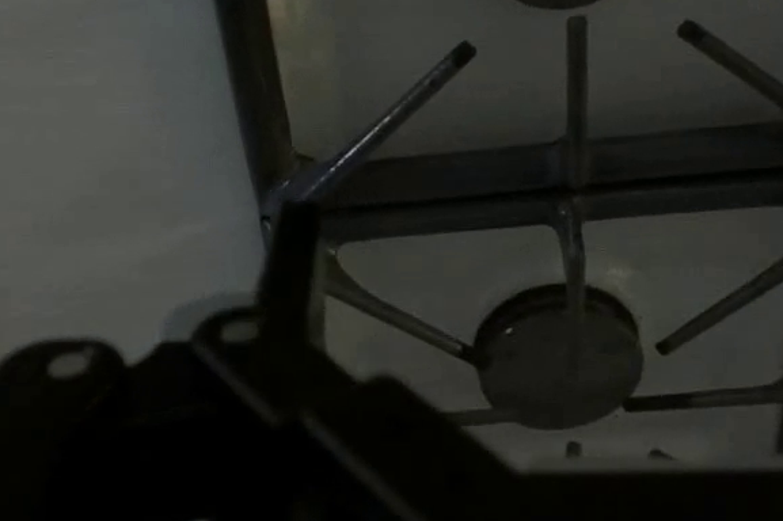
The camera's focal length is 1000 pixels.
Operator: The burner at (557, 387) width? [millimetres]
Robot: about 76 mm
